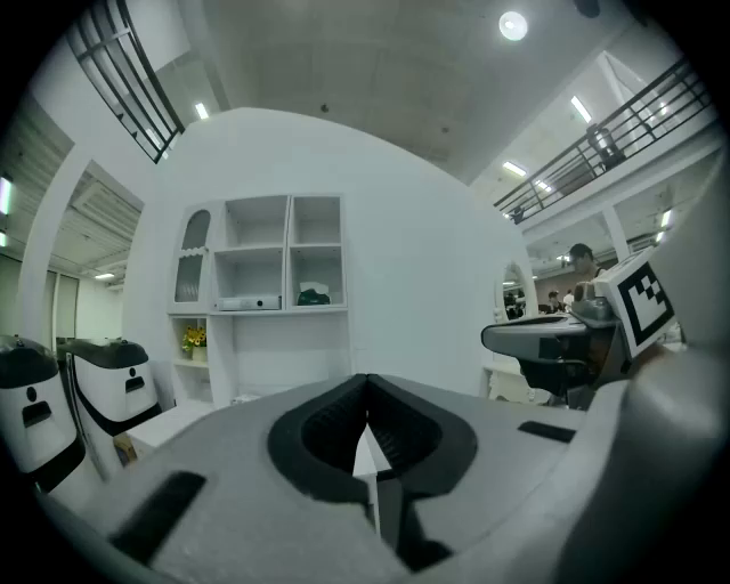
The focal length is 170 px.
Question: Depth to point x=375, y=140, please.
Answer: Looks like 134 centimetres.

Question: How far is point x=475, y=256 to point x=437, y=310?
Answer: Somewhere around 62 centimetres.

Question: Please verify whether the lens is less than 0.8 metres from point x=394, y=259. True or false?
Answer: false

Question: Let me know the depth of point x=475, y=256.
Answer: Close to 128 centimetres.

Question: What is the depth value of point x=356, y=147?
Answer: 127 centimetres or so.

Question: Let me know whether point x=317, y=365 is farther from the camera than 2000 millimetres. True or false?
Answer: false

